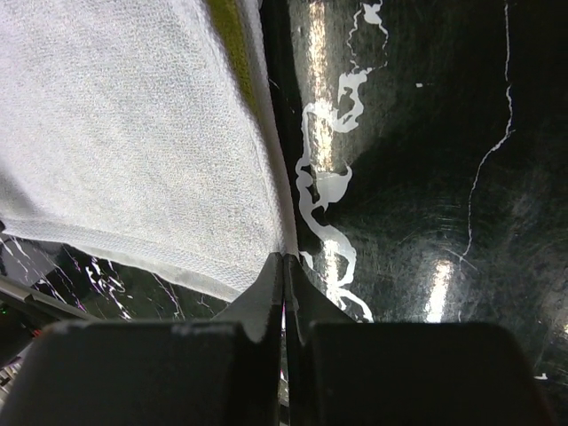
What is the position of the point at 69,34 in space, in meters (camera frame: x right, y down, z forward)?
(-0.094, -0.079, 0.148)

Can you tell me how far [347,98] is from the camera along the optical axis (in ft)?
0.375

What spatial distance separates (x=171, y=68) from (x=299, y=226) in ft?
0.272

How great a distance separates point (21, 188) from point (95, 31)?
0.167 m

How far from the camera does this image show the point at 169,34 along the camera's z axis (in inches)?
4.94

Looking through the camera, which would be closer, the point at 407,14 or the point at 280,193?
the point at 407,14

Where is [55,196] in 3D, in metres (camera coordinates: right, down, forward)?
(-0.158, -0.014, 0.234)

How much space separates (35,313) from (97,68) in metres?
0.417

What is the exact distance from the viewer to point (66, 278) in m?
0.333

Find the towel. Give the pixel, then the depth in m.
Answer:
(134, 134), 0.165 m

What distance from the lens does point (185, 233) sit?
18.9cm

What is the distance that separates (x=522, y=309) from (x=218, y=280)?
14.2 centimetres

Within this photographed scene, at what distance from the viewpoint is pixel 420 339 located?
3.3 cm

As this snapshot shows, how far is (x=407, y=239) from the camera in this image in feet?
0.441

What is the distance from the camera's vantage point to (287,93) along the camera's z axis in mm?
123

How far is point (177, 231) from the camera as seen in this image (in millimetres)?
191

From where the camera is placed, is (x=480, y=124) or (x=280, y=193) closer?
(x=480, y=124)

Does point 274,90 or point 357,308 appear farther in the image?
point 357,308
